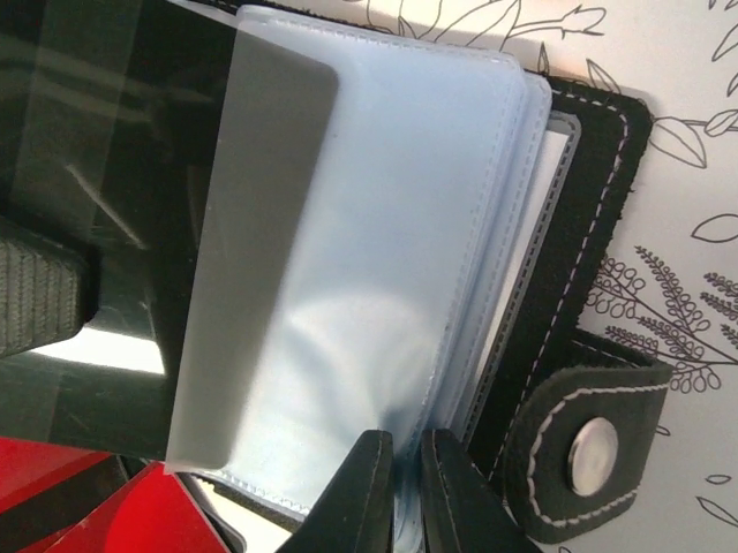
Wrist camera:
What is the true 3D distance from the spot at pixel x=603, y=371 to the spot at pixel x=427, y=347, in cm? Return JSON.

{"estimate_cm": 3.0}

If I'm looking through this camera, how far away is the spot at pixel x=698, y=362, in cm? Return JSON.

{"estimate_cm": 8.3}

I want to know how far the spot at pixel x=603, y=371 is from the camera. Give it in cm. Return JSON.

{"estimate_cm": 7.4}

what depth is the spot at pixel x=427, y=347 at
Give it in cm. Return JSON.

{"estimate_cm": 8.9}

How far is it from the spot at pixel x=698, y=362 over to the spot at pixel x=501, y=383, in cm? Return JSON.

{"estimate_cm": 3.5}

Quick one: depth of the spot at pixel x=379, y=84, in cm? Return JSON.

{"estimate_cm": 8.9}

